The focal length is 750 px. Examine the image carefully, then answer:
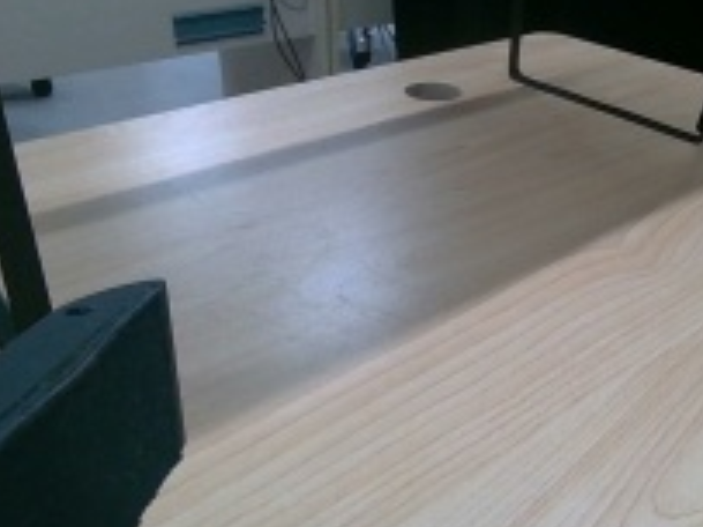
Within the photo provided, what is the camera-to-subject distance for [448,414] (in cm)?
32.8

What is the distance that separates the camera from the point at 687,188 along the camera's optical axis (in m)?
0.526

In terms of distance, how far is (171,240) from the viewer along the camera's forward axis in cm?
46.8

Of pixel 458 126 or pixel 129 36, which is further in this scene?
pixel 129 36

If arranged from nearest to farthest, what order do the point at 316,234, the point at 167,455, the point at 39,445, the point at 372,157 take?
the point at 39,445, the point at 167,455, the point at 316,234, the point at 372,157

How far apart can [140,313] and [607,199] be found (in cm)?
47.3

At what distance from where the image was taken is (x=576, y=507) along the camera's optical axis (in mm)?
280

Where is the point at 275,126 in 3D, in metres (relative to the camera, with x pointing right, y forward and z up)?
(-0.060, 0.635, 0.113)

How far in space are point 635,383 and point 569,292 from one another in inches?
3.23

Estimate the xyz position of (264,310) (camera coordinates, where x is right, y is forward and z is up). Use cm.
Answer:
(-4.3, 40.1, -2.4)

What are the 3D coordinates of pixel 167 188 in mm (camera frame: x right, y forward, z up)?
(-121, 528, 50)

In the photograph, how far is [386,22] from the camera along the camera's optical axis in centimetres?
194.6

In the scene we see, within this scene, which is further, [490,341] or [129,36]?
[129,36]

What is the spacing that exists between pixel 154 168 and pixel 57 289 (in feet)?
0.531

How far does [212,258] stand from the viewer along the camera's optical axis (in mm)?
449

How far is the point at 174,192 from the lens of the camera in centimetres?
52.5

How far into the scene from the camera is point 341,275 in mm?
432

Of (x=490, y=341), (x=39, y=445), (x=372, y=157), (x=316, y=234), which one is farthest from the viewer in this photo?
(x=372, y=157)

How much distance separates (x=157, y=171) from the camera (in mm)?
555

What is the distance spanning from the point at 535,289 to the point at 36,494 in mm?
372

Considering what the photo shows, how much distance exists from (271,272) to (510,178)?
0.206m

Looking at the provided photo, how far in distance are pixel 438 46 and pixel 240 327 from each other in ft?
4.895

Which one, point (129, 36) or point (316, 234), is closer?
point (316, 234)
